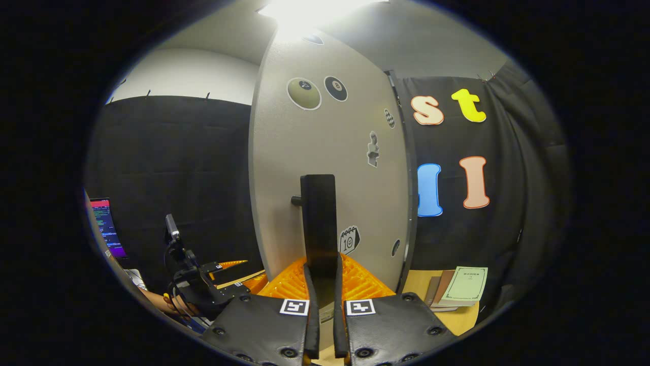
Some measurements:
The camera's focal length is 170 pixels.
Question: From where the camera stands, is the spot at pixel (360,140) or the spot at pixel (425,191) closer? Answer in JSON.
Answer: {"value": "spot at pixel (360,140)"}

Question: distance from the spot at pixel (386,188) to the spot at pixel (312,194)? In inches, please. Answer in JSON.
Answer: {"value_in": 7.3}

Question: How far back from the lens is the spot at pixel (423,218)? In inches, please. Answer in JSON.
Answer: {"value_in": 27.2}

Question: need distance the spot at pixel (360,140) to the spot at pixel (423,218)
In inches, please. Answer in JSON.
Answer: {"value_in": 27.5}

